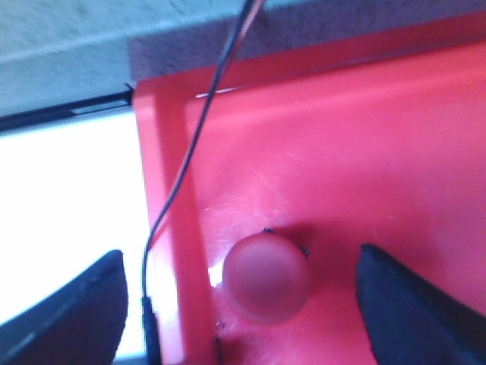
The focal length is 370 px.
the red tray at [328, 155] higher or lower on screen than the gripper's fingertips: Higher.
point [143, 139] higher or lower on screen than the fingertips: Higher.
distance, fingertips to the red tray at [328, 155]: 138 mm.
